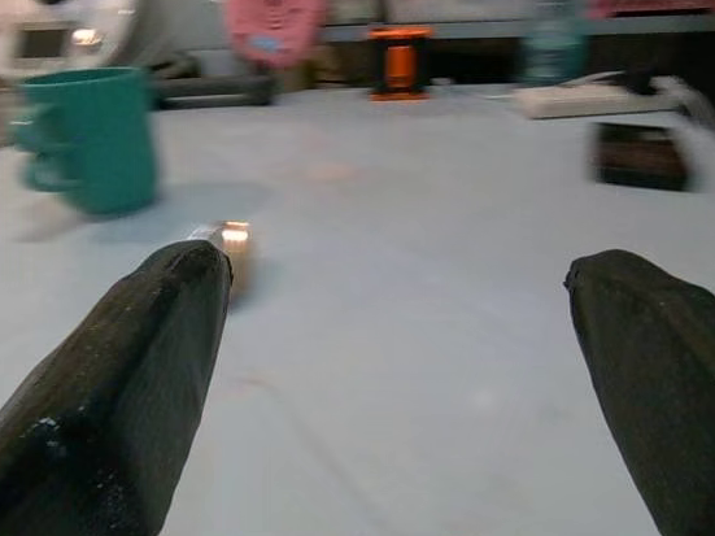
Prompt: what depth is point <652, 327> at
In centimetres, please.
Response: about 7.3 cm

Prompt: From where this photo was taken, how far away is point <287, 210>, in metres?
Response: about 0.369 m

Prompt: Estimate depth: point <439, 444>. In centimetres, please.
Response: about 18.4 cm

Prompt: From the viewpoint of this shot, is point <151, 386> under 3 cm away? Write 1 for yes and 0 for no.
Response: 0

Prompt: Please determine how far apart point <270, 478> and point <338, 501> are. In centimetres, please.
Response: about 2.5 cm

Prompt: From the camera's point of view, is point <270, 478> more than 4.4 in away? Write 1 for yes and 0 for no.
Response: 1

